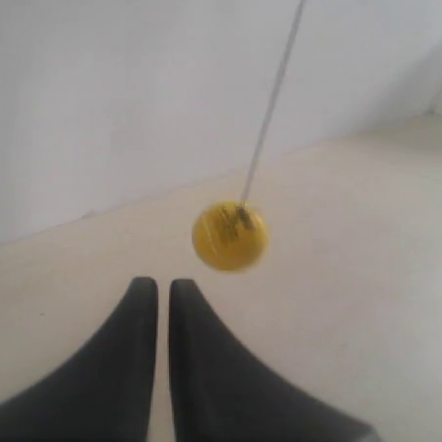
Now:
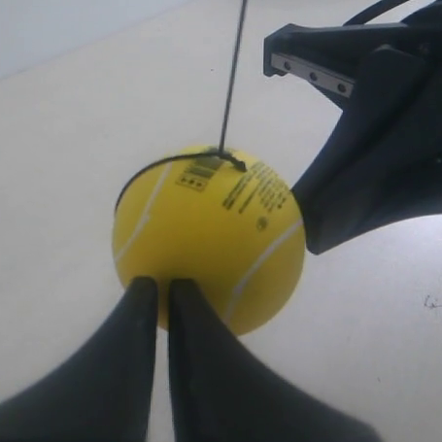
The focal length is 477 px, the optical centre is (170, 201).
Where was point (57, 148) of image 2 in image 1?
[187, 260]
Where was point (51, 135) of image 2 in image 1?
[185, 249]
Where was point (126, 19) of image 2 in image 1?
[258, 158]
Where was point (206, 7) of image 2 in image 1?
[329, 153]
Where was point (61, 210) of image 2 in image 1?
hidden
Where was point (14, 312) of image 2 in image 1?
hidden
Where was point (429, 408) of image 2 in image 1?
out of view
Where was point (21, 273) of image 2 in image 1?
hidden
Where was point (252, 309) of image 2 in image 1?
moved
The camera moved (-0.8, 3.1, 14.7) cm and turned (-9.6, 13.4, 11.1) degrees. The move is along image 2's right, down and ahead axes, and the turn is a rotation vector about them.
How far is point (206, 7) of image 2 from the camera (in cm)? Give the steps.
Same point in image 1: (329, 153)
Lens distortion: small
Without the rotation = (329, 153) rotated by (9.6, -13.4, -11.1) degrees = (196, 55)
Parallax in y = 55 - 7 = 48 px
Pixels from centre = 55 - 201 = -146 px
Depth = (focal length * move down - pixels from centre * move ahead) / parallax = (477 * 3.1 - (-146) * 14.7) / 48 = (1478.7 - (-2146.2)) / 48 = 3624.9 / 48 = 75.5 cm
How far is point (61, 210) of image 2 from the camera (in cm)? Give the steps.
Same point in image 1: hidden, so can't triangulate
Depth ~ 37.6 cm
